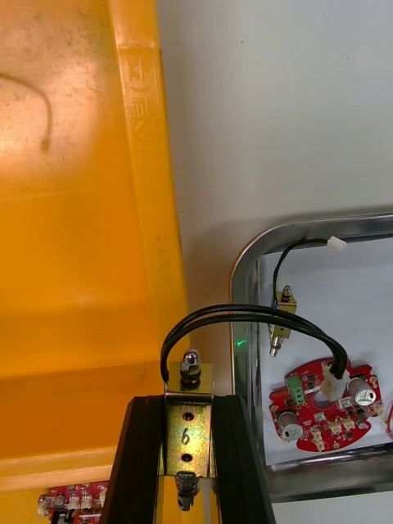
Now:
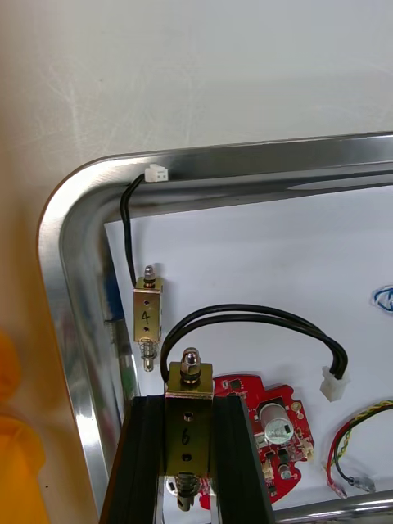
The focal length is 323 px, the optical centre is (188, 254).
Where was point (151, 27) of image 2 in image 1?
[308, 118]
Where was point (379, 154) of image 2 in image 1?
out of view
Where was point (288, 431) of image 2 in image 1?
[372, 397]
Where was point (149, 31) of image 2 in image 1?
[306, 121]
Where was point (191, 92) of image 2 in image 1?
[329, 163]
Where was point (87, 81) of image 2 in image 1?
[256, 156]
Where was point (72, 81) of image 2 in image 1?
[245, 156]
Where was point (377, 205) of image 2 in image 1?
out of view
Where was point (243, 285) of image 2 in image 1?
[347, 296]
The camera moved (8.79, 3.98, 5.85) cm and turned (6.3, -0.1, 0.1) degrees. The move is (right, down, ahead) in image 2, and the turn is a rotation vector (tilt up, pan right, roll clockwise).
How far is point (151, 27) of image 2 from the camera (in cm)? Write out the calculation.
Same point in image 1: (308, 118)
Lens distortion: small
With the camera's turn undone = (308, 118) rotated by (-6.3, 0.1, -0.1) degrees = (304, 158)
Parallax in x = 304 − 151 = 153 px
Pixels from centre = 304 − 188 = 116 px
Depth = (focal length × move right − pixels from centre × move ahead) / parallax = (323 × 8.79 − 116 × 5.85) / 153 = (2839.17 − 678.6) / 153 = 2160.57 / 153 = 14.1 cm
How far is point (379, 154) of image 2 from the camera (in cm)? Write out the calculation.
Same point in image 1: out of view, so can't triangulate
Depth by eye ≈ 12.9 cm
